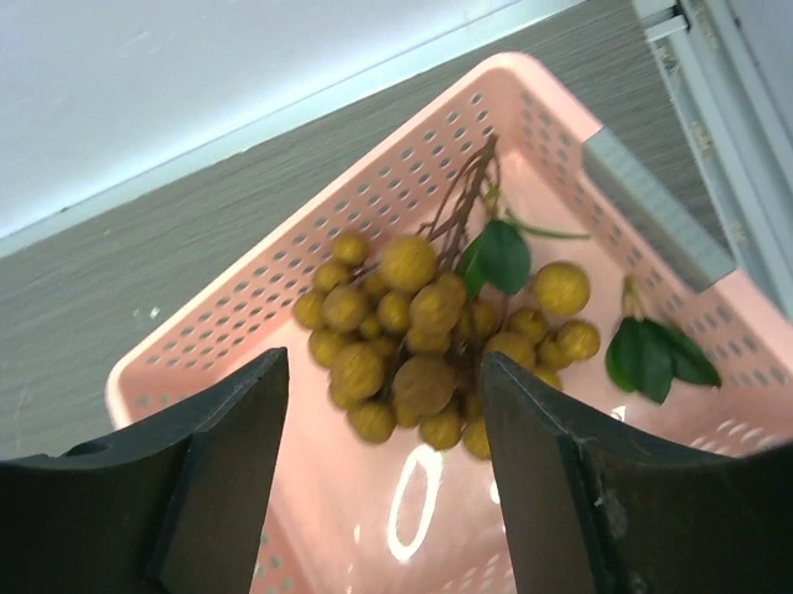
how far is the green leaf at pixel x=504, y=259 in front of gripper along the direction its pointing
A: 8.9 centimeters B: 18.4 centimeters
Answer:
A
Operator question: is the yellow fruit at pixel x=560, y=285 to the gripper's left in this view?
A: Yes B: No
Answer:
B
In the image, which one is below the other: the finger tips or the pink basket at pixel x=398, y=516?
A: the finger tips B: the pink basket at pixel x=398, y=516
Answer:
B
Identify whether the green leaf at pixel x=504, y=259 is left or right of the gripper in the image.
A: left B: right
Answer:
B
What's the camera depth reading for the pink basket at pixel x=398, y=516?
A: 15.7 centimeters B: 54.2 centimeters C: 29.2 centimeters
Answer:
C
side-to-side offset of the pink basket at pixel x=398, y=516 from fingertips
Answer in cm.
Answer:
0.7 centimeters to the right
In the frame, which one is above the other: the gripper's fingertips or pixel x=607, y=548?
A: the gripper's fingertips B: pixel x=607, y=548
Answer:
A
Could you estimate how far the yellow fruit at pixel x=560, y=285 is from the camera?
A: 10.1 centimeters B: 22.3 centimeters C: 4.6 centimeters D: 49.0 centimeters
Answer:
B
